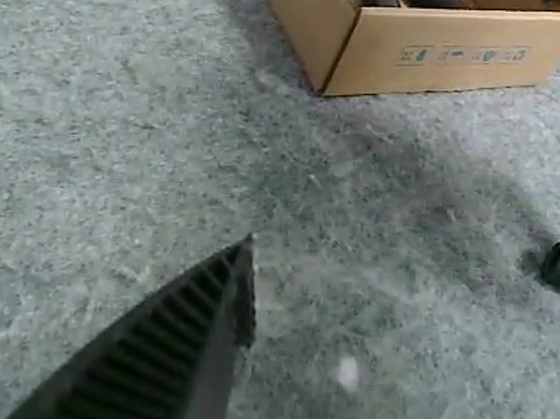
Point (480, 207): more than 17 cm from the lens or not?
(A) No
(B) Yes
(B)
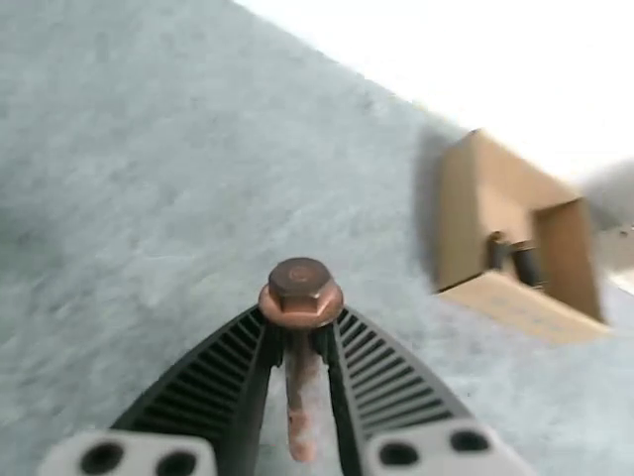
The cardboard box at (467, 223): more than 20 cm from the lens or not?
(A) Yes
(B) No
(A)
